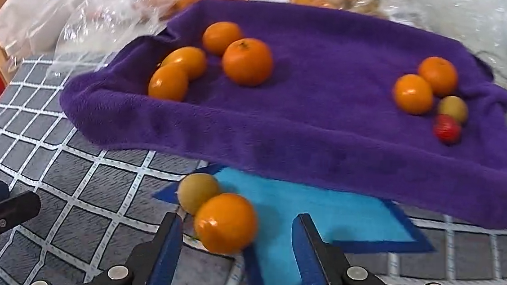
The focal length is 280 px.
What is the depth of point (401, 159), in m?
0.134
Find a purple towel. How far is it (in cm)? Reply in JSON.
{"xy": [322, 131], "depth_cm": 14.7}
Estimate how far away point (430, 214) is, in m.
0.143
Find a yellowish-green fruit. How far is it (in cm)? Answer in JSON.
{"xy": [199, 192], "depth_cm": 15.1}
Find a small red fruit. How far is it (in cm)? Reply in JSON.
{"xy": [446, 129], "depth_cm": 16.4}
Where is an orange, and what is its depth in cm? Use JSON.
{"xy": [226, 222], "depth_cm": 13.2}
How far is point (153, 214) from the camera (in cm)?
16.2
